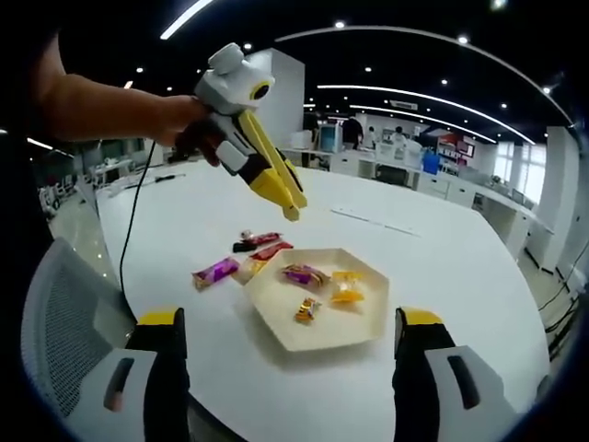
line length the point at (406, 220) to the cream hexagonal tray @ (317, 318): 49.4 centimetres.
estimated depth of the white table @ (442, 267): 34.3 centimetres.
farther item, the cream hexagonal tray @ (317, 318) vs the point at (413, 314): The cream hexagonal tray @ (317, 318).
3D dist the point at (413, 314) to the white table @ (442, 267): 38.1 centimetres.
